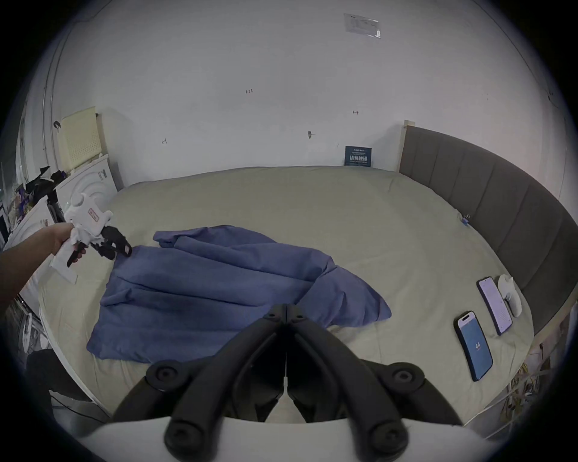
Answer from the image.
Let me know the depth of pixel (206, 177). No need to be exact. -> Estimated at 88 centimetres.
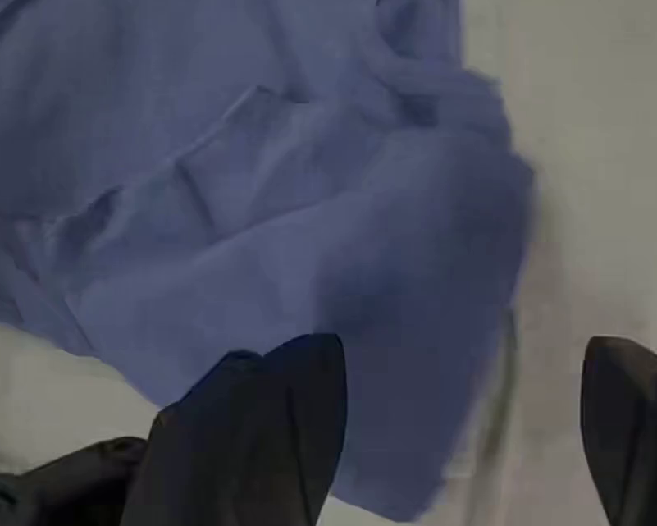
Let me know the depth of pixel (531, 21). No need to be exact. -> Estimated at 23 centimetres.
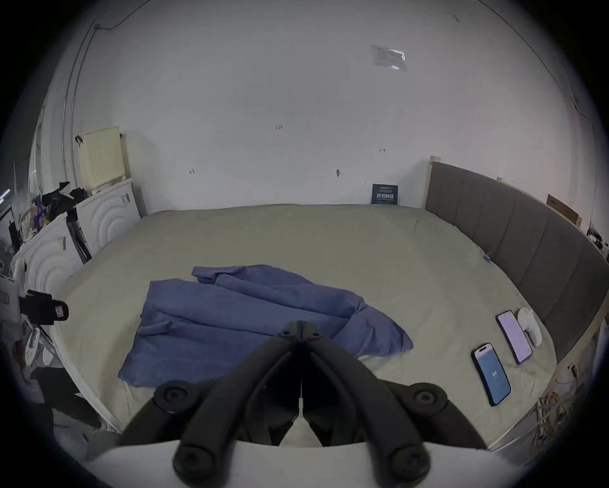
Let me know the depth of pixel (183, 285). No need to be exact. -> Estimated at 38 centimetres.
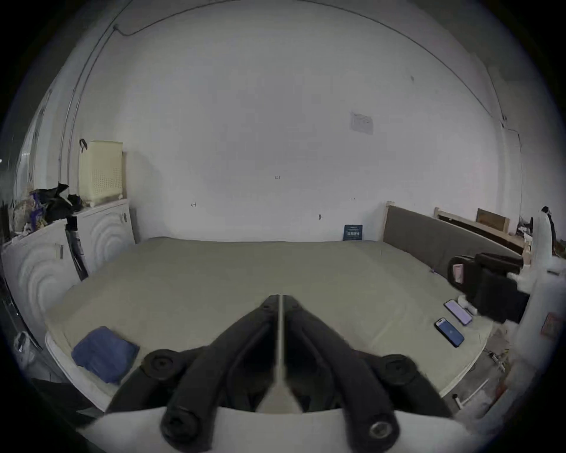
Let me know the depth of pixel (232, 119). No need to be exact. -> Estimated at 102 centimetres.
